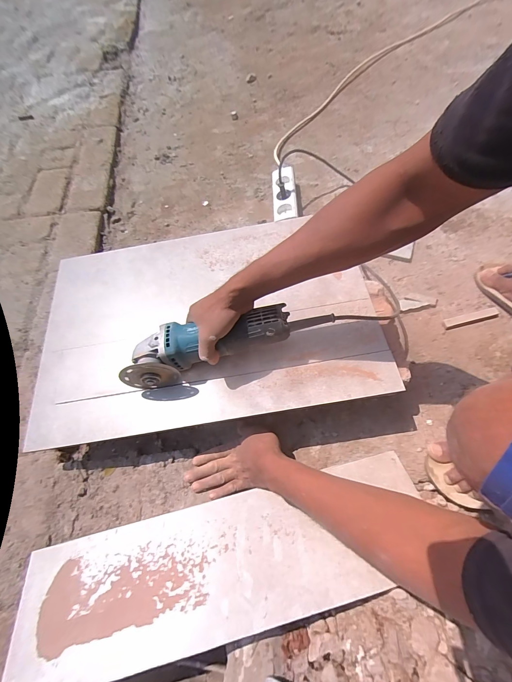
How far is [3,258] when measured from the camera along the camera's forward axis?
75.8cm

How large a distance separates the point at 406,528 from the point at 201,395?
1.037 feet

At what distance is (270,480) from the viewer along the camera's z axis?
43.3 cm

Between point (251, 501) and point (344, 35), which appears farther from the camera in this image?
point (344, 35)

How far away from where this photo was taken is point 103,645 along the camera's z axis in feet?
1.248

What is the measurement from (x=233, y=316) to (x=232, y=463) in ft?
0.861

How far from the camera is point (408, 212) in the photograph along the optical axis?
31.2 centimetres

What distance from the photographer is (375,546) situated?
28.5 cm

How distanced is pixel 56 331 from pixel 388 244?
1.894 feet

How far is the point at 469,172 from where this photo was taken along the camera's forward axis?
0.242 m

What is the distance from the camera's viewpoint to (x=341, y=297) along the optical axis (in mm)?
536

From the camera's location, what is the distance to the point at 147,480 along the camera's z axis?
0.513 meters

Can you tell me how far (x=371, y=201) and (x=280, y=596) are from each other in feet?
1.639

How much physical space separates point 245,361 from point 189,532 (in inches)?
10.83

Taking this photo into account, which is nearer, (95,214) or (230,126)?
(95,214)

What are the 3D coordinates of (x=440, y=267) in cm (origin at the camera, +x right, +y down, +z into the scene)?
(41.6, -16.6, 67.4)

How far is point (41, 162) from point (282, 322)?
1.046 metres

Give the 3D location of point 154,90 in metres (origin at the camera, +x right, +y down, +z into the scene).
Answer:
(-0.417, -1.029, 1.227)

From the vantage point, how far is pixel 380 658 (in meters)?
0.380

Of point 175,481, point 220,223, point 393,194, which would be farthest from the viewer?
point 220,223

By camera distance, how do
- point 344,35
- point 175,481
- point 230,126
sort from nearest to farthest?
point 175,481 → point 230,126 → point 344,35

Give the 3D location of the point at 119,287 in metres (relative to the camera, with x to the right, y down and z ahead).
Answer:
(-0.272, -0.105, 0.594)

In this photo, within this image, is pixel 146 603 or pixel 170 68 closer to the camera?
pixel 146 603
